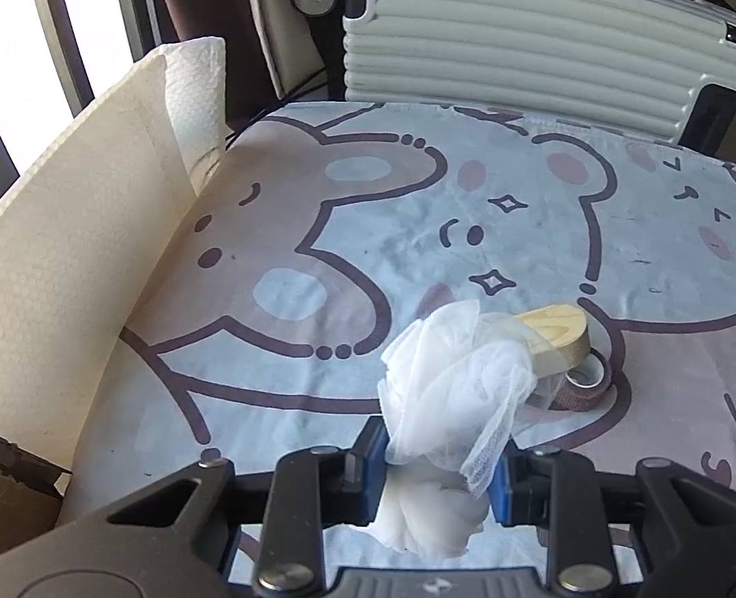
### What's the camera's distance to pixel (713, 127), in m?
around 0.487 m

### Pixel (430, 19) is further than pixel (688, 416) by how much, in m?
around 0.166 m

### Give the depth of pixel (111, 360) relative to the camera. Use m.
around 0.393 m

### I need to know which is nearer the camera, pixel (50, 380) or pixel (71, 111).
pixel (50, 380)

### Pixel (530, 264) is how far from the camera, in m?
around 0.410 m

### What's the 3D distance pixel (713, 127) to pixel (688, 416), in m?
around 0.390 m

### Kindly provide the distance between pixel (111, 360) and pixel (530, 264). Use m.
around 0.364 m

